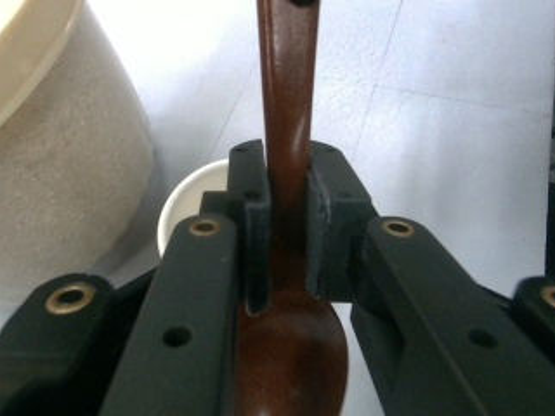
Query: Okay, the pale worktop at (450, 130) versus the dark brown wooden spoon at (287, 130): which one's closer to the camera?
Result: The dark brown wooden spoon
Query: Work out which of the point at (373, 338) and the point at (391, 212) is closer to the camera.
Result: The point at (373, 338)
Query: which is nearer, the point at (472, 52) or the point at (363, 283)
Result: The point at (363, 283)
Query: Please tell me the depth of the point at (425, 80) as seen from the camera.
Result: 27cm
